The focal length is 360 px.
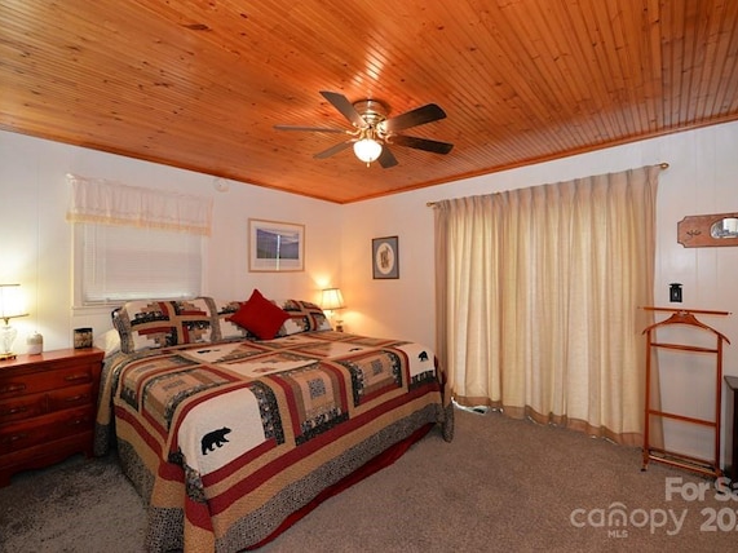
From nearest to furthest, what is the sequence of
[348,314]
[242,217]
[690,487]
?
[690,487] → [242,217] → [348,314]

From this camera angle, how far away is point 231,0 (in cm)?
146

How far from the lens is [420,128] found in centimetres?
265

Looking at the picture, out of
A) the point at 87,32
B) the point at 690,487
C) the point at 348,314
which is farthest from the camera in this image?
the point at 348,314

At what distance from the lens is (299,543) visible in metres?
1.82

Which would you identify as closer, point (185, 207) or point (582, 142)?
point (582, 142)

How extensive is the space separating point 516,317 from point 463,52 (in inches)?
94.0

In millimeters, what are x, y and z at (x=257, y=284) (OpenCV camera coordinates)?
(-1297, 100, 4262)

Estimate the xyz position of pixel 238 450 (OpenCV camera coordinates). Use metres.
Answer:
(-0.62, 0.83, 1.74)

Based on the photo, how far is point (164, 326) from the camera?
3.06 m

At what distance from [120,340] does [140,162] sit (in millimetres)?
1663

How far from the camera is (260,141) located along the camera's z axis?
2946 mm

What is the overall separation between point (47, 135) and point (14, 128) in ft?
0.57

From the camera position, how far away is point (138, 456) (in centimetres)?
217

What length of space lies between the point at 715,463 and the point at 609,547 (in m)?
1.17

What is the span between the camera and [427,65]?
1.86 metres

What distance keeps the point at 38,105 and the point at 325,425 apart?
108 inches

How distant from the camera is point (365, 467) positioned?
2412 mm

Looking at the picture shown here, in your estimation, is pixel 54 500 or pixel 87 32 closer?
pixel 87 32

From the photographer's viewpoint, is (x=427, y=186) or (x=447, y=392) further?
(x=427, y=186)

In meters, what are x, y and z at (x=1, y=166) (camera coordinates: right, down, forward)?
(-2.71, -0.82, 2.77)

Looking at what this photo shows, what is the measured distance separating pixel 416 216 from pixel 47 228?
3415 mm

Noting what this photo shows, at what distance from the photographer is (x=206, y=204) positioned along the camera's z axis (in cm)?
380
